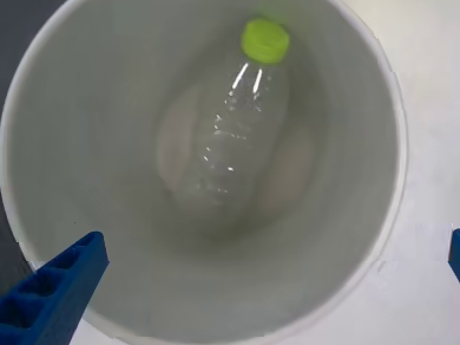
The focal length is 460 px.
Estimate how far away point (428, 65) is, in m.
0.48
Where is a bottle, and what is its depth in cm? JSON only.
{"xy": [241, 116], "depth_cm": 45.8}
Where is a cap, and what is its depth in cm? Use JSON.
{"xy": [260, 40], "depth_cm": 30.7}
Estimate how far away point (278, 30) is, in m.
0.31
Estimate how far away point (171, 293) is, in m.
0.28
